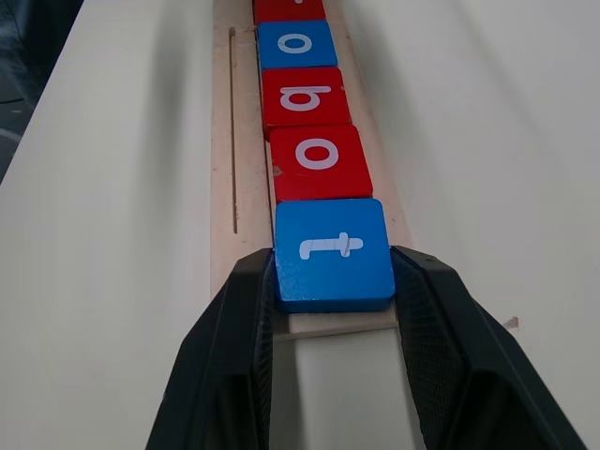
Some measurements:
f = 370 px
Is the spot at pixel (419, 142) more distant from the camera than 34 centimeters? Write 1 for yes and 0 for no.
0

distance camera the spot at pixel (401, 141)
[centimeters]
14.6 centimeters

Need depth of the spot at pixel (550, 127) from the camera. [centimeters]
15.3 centimeters

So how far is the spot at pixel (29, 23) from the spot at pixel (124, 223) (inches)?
17.3 inches

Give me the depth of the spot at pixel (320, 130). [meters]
0.129 meters

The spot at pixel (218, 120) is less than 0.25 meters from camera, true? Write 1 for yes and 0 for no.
1

